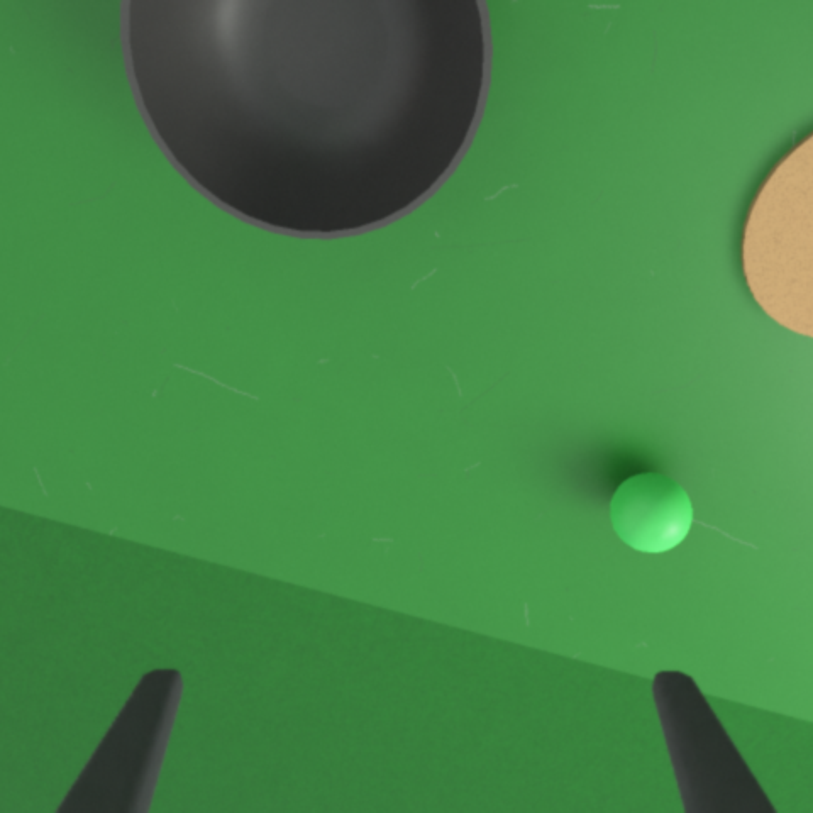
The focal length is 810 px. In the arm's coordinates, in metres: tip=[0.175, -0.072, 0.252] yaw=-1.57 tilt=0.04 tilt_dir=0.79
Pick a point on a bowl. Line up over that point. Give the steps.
Bowl: pixel (310, 102)
Spot straight below the gripper: (436, 202)
Error right in the image ≈ -0.051 m
Error up in the image ≈ 0.042 m
Image right, in the arm's axes = (cos(yaw), sin(yaw)) = (cos(-1.57), sin(-1.57)) = (0.001, -1.000)
Image up, in the arm's axes = (-sin(yaw), cos(yaw)) = (1.000, 0.001)
Move = error right × image right + error up × image up = -0.051 × (0.001, -1.000) + 0.042 × (1.000, 0.001) = (0.042, 0.051) m
Goal = tip + move = (0.175, -0.072) + (0.042, 0.051) = (0.217, -0.021) m
Length of the move = √(0.042² + 0.051²) = 0.066 m
Already lined up (within 0.02 m)? 0.066 ≥ 0.02, so no
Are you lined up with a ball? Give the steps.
Ball: pixel (651, 512)
Spot straight below the gripper: (436, 202)
Error right in the image ≈ 0.106 m
Error up in the image ≈ -0.139 m
Image right, in the arm's axes = (cos(yaw), sin(yaw)) = (cos(-1.57), sin(-1.57)) = (0.001, -1.000)
Image up, in the arm's axes = (-sin(yaw), cos(yaw)) = (1.000, 0.001)
Move = error right × image right + error up × image up = 0.106 × (0.001, -1.000) + (-0.139) × (1.000, 0.001) = (-0.139, -0.106) m
Goal = tip + move = (0.175, -0.072) + (-0.139, -0.106) = (0.036, -0.178) m
Length of the move = √((-0.139)² + (-0.106)²) = 0.175 m
Lined up (within 0.02 m)? 0.175 ≥ 0.02, so no
